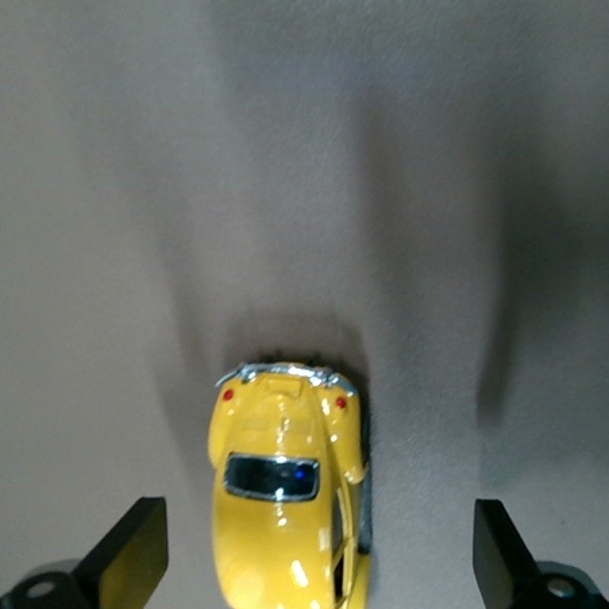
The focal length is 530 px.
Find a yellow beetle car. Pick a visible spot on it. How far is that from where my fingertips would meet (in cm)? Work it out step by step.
Where the fingertips would meet: at (323, 510), depth ≈ 16.4 cm
Yellow beetle car: at (285, 434), depth ≈ 14.7 cm
Forward = object depth - fingertip depth = 14.7 - 16.4 = -1.7 cm
Right of the fingertips ≈ -1.0 cm
Down from the fingertips ≈ -2.8 cm
Straight-line distance = √(forward² + right² + down²) = √((-1.7)² + (-1.0)² + (-2.8)²) = 3.4 cm
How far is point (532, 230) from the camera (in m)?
0.13
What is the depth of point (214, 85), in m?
0.13
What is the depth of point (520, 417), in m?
0.16
